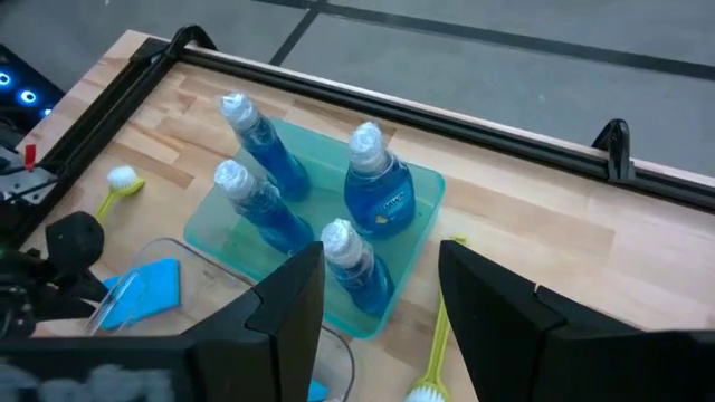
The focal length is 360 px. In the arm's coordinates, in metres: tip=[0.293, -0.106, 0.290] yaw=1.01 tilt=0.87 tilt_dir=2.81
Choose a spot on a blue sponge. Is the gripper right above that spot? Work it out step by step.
Blue sponge: at (150, 296)
Where the gripper would land: (442, 347)
Offset right in the picture: about -0.349 m
Offset up in the picture: about 0.065 m
Picture right, in the arm's axes = (cos(yaw), sin(yaw)) = (cos(1.01), sin(1.01)) = (0.532, 0.847)
Picture up, in the arm's axes = (-sin(yaw), cos(yaw)) = (-0.847, 0.532)
Move = offset right * picture right + offset up * picture up = -0.349 * (0.532, 0.847) + 0.065 * (-0.847, 0.532) = (-0.241, -0.261) m
Goal = tip + move = (0.293, -0.106) + (-0.241, -0.261) = (0.052, -0.367) m
Length of the move = sqrt((-0.241)^2 + (-0.261)^2) = 0.355 m
Lined up (within 0.02 m)? 0.355 >= 0.02, so no
